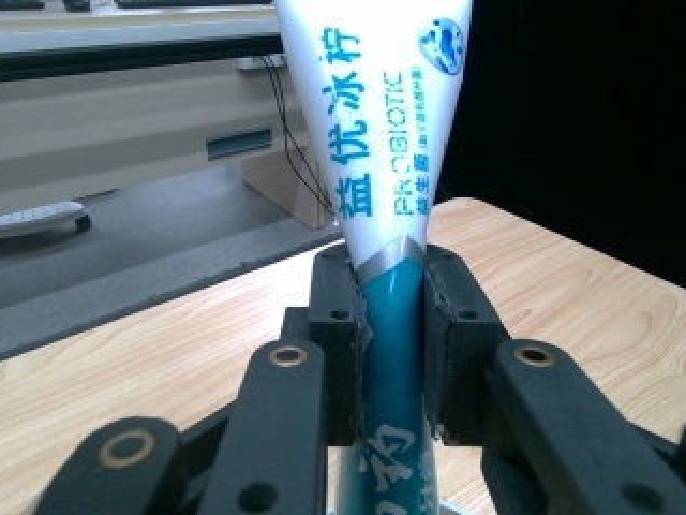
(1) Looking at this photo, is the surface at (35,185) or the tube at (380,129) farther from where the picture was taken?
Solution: surface at (35,185)
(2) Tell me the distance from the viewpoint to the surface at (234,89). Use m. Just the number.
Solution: 1.317
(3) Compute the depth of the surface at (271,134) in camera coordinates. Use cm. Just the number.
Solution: 145.2
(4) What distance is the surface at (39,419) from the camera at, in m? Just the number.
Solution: 0.278
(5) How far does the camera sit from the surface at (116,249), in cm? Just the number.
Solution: 157.7
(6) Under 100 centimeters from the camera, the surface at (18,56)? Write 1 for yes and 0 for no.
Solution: 1
